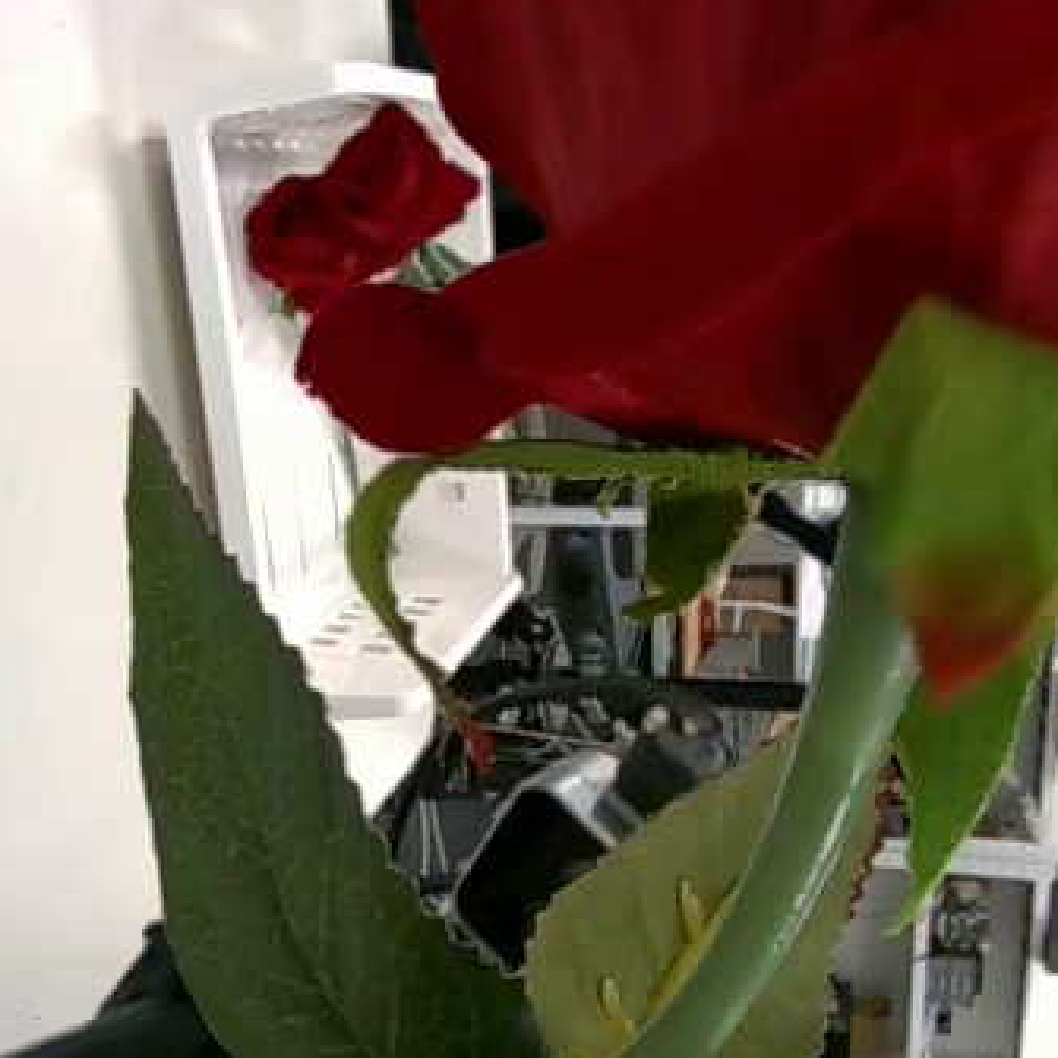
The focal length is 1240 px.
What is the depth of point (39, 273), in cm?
58.2
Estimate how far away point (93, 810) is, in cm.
63.7
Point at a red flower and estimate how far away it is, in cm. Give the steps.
Location: (386, 191)
Endpoints: (326, 171), (396, 265)
Apparent size = √((396 − 326)² + (265 − 171)²) = 117 px
Physical size ≈ 7.2 cm
Distance = focal length × physical size ÷ apparent size = 1240 × 7.2 ÷ 117 = 76.3 cm
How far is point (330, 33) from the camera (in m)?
0.878
